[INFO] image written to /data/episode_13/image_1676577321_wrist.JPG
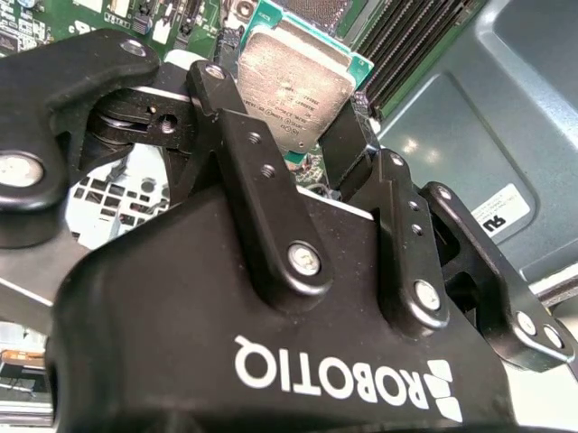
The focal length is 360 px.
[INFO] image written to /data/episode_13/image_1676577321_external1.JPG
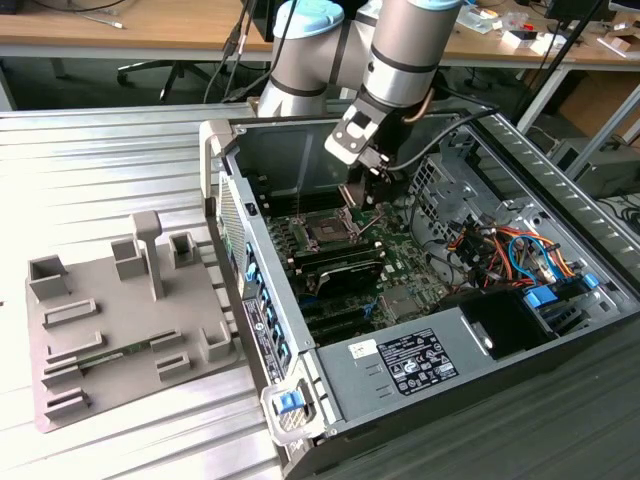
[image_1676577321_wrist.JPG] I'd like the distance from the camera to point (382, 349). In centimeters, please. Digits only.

7.3

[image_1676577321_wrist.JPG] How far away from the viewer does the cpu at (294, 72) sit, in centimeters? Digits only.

14.6

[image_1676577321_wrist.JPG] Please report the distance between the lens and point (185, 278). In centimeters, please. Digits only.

6.4

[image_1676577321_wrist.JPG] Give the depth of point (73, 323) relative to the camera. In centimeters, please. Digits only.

5.5

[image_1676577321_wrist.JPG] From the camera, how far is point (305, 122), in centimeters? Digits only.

15.6

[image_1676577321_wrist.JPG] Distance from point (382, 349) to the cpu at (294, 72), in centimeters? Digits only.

11.3

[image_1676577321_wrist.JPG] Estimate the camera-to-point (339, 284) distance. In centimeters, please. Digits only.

8.0

